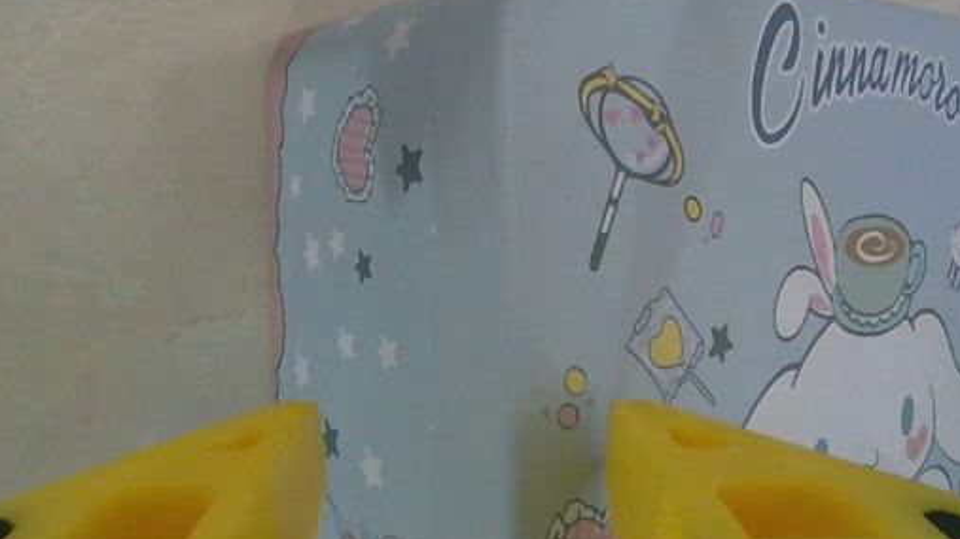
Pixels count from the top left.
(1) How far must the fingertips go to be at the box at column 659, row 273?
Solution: The box at column 659, row 273 lies roughly 0.035 meters from the fingertips.
